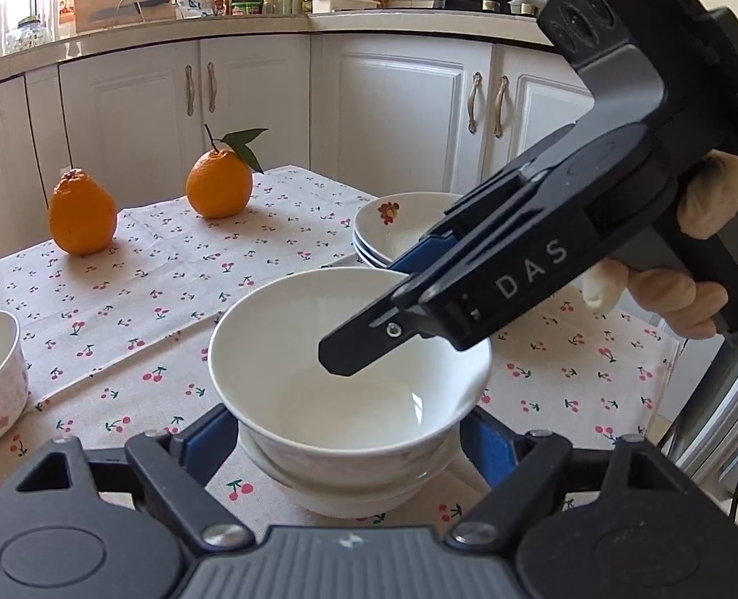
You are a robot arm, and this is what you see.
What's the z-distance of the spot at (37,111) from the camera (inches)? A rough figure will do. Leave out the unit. 27
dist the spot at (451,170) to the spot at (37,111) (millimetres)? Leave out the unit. 1026
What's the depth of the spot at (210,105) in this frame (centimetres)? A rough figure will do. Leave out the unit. 103
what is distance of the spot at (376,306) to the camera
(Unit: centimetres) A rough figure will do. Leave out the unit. 14
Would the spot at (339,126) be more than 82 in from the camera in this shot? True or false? False
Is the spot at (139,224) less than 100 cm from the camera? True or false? True
